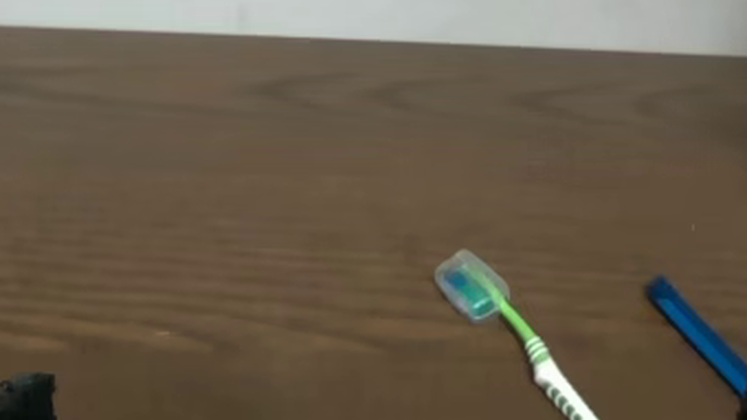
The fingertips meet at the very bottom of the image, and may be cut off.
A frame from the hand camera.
Query: How far would my fingertips travel in a straight line to get to the toothbrush @ (475, 291)?
A. 10.1 inches B. 14.4 inches
Result: A
